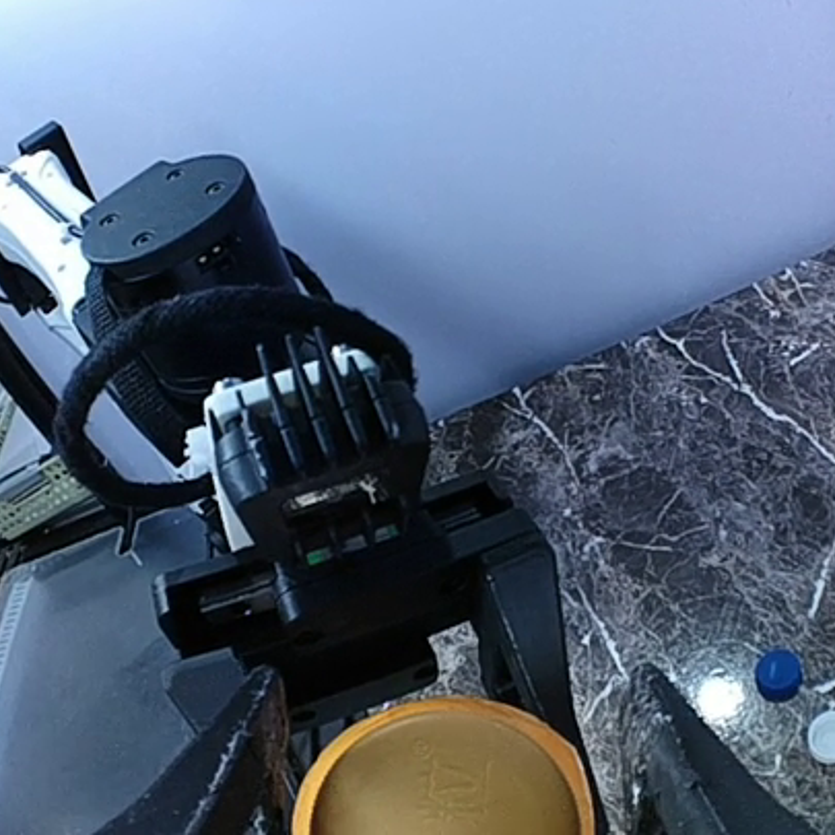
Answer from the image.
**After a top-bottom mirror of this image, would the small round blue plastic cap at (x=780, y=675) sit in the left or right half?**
right

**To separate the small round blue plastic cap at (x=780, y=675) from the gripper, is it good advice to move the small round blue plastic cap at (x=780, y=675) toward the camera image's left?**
no

